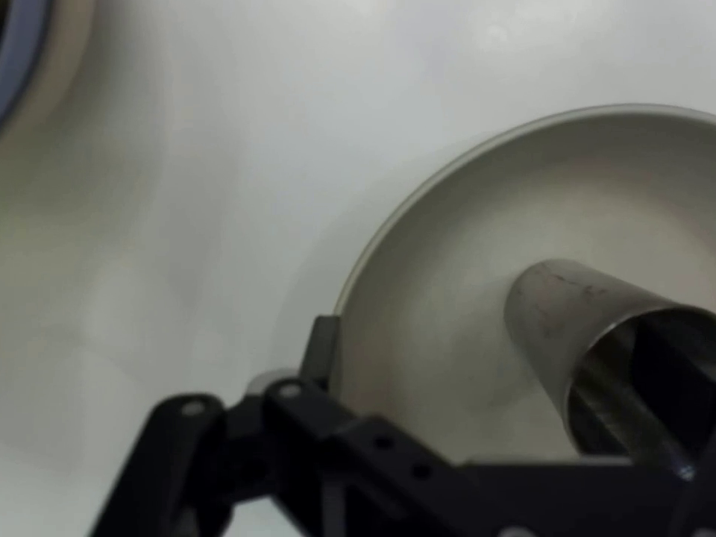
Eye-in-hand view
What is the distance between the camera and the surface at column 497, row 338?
Its depth is about 242mm.

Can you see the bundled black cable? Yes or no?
No.

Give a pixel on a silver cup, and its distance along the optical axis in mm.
column 556, row 314, 185mm

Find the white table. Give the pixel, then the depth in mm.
column 205, row 245, 236mm

